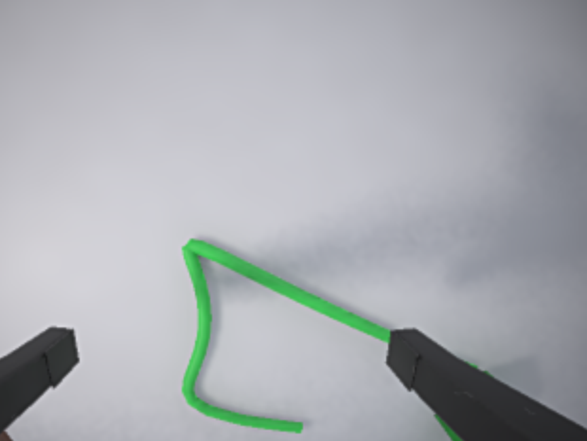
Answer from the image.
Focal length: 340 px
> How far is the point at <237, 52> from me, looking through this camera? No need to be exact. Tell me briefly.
Somewhere near 0.15 m.
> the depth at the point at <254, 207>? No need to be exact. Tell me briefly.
The point at <254, 207> sits about 0.15 m away.
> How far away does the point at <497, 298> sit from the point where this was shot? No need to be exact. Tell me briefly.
0.18 m.
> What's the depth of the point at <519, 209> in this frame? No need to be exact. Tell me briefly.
Looks like 0.17 m.
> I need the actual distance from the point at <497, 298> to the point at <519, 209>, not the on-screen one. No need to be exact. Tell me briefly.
That's roughly 0.05 m.
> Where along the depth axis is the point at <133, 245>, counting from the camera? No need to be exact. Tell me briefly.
I'd estimate 0.15 m.
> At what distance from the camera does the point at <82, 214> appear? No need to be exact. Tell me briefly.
Estimated at 0.14 m.
